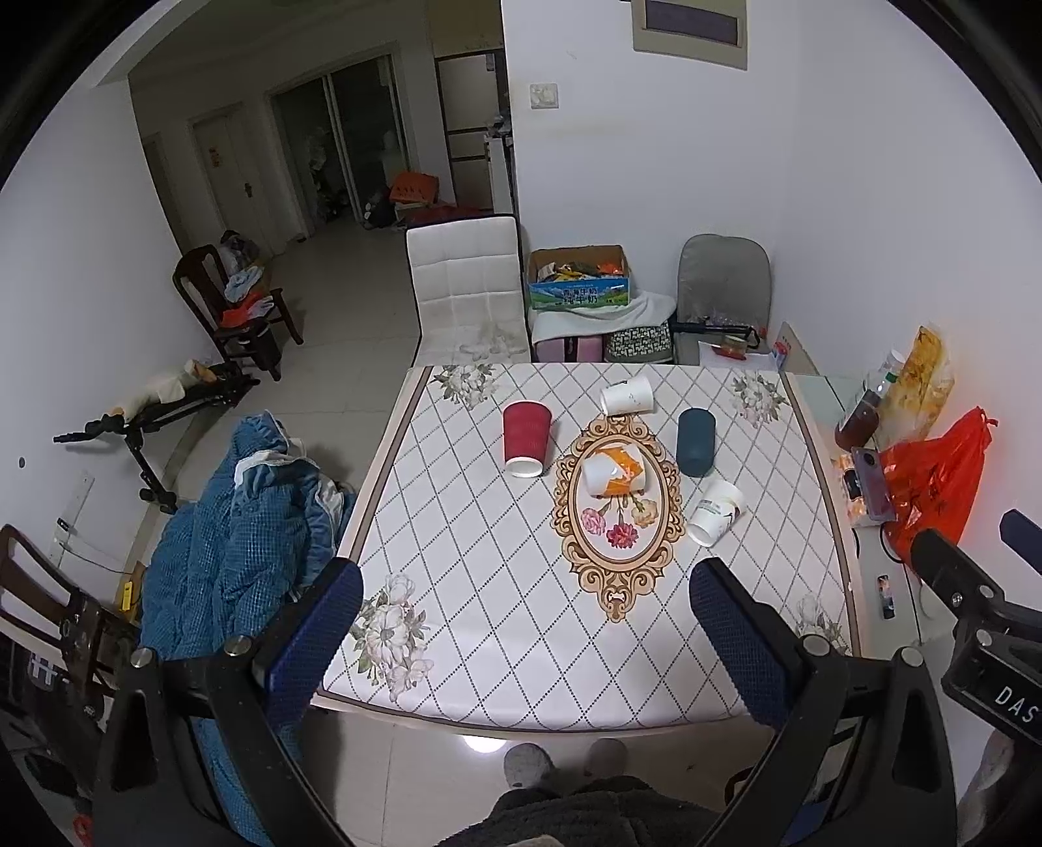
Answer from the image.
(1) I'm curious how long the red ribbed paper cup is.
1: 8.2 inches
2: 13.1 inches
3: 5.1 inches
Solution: 3
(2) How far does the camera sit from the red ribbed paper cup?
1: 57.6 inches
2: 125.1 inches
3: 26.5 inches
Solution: 3
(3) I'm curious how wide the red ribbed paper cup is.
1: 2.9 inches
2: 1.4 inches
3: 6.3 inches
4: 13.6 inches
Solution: 1
